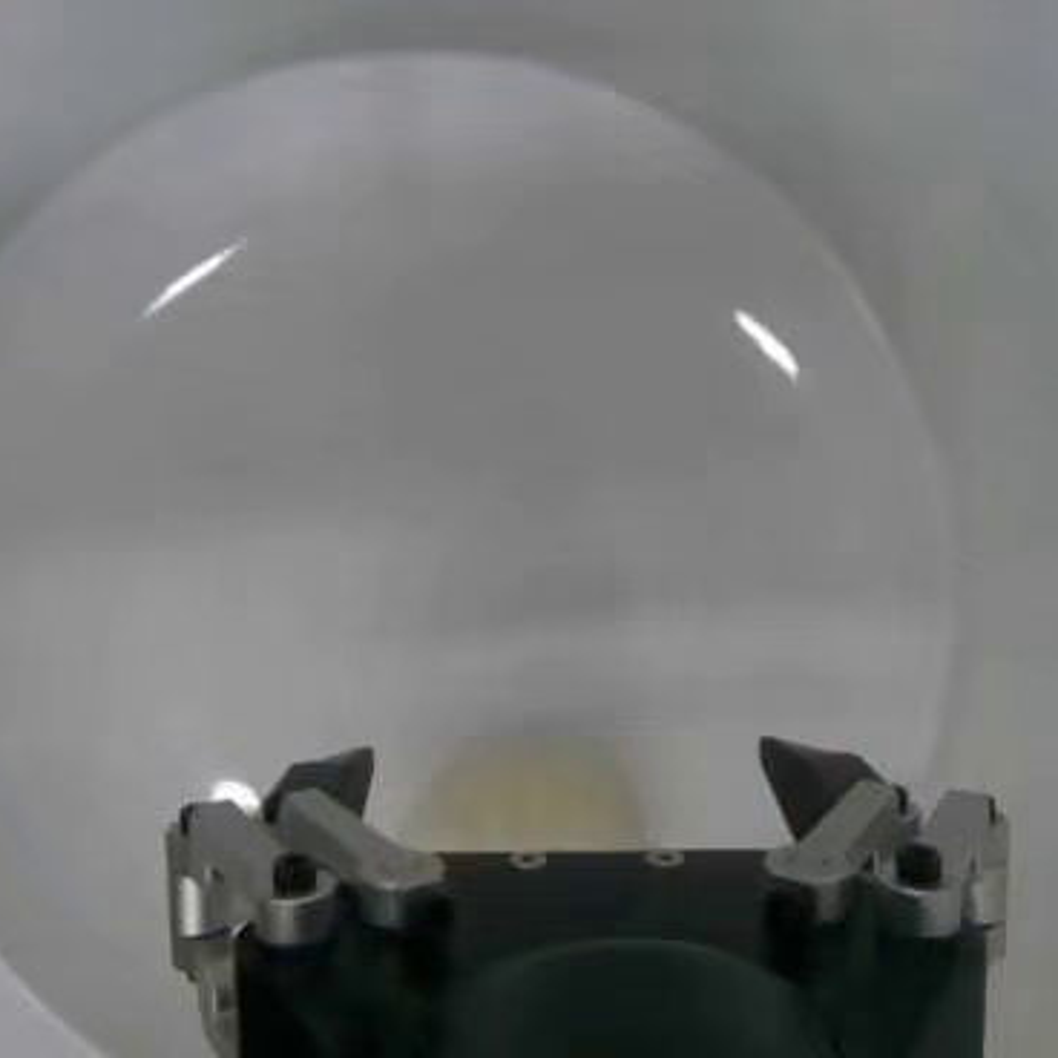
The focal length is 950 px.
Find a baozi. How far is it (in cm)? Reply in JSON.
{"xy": [530, 780], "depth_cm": 30.4}
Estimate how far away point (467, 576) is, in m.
0.30
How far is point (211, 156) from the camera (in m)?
0.27
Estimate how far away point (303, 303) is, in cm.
28.2
